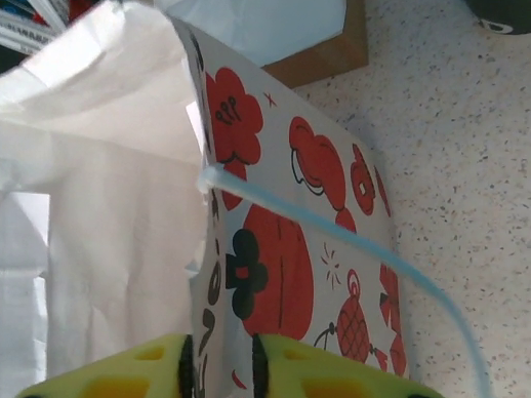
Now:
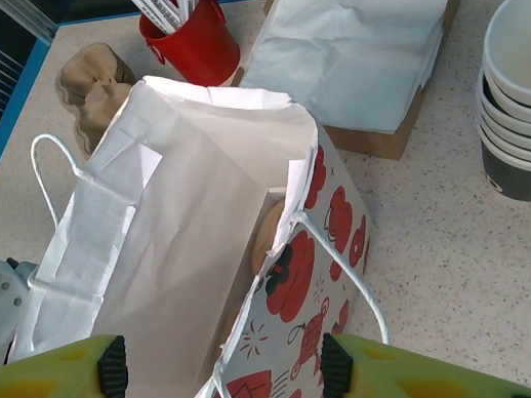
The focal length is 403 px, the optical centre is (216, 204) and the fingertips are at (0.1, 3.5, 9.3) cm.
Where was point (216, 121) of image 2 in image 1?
[105, 117]
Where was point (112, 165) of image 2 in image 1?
out of view
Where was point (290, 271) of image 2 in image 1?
[266, 265]
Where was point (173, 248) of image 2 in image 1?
[134, 298]
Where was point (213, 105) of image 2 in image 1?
[54, 90]
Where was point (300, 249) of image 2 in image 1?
[268, 228]
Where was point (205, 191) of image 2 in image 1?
[146, 210]
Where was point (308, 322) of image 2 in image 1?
[336, 319]
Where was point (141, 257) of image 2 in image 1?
[89, 333]
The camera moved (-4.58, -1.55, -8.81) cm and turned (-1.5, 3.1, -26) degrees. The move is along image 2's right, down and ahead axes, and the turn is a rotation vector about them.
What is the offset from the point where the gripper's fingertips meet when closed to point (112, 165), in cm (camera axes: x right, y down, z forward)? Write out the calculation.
In image 1: out of view, so can't triangulate
Estimated depth: about 27.1 cm
Right of the camera = (x - centre x) * depth / focal length = (112 - 216) * 27.1 / 403 = -7.0 cm
Down from the camera = (y - centre y) * depth / focal length = (165 - 204) * 27.1 / 403 = -2.6 cm
Offset = (right, down, depth) - fingertips = (-7.0, -2.6, 27.1) - (0.1, 3.5, 9.3) = (-7.1, -6.1, 17.8) cm
Would the fingertips close on that exact spot? no
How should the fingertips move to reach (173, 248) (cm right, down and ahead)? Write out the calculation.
In image 1: (134, 298)
Lens distortion: small
With the camera's turn undone = (134, 298) rotated by (1.5, -3.1, 26) degrees = (81, 238)
Disparity in x = 81 - 173 = -92 px
Pixels from centre = 81 - 216 = -135 px
Depth = (focal length * move right - pixels from centre * move ahead) / disparity = (403 * (-4.58) - (-135) * (-8.81)) / (-92) = (-1845.74 - 1189.35) / (-92) = -3035.09 / (-92) = 33.0 cm
Right of the camera = (x - centre x) * depth / focal length = (173 - 216) * 33.0 / 403 = -3.5 cm
Down from the camera = (y - centre y) * depth / focal length = (248 - 204) * 33.0 / 403 = 3.6 cm
Offset = (right, down, depth) - fingertips = (-3.5, 3.6, 33.0) - (0.1, 3.5, 9.3) = (-3.6, 0.1, 23.7) cm
Would the fingertips close on that exact spot? no
